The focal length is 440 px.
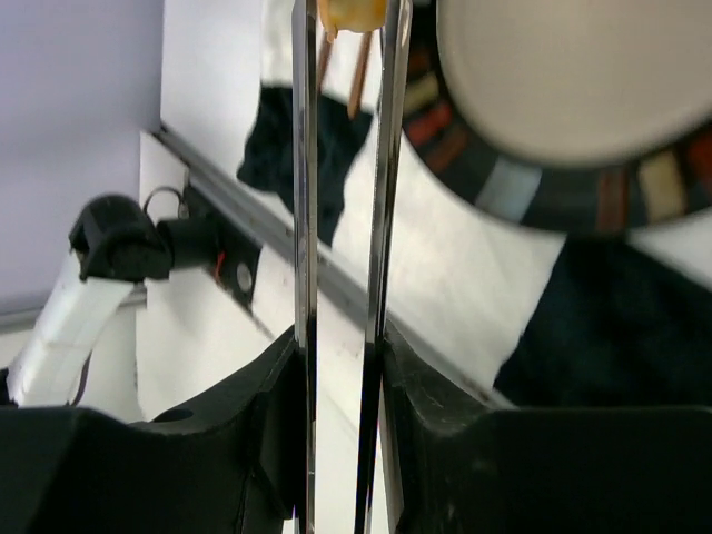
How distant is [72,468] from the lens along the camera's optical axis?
0.103 feet

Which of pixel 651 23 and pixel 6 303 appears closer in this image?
pixel 651 23

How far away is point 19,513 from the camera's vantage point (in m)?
0.029

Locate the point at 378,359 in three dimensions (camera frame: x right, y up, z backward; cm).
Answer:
(0.5, -2.2, -11.0)

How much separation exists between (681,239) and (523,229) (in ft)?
0.204

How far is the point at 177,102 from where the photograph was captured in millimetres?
564

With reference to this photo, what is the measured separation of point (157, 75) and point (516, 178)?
63.1cm

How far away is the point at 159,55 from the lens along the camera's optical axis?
0.637 meters

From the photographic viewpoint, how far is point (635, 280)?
7.45 inches

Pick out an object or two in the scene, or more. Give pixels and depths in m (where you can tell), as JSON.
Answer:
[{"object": "pale-orange bread wedge", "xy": [349, 10]}, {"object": "striped plate", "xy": [590, 188], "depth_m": 0.187}]

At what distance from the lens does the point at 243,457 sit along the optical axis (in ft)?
0.202

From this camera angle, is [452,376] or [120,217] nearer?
[452,376]

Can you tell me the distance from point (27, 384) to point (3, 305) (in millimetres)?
297

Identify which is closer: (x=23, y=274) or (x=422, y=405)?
(x=422, y=405)

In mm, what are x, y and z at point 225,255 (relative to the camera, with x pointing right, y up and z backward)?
(-154, 17, -510)

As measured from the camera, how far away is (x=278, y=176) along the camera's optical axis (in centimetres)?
38.1

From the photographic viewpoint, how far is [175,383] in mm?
757

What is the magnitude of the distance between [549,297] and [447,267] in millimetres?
64
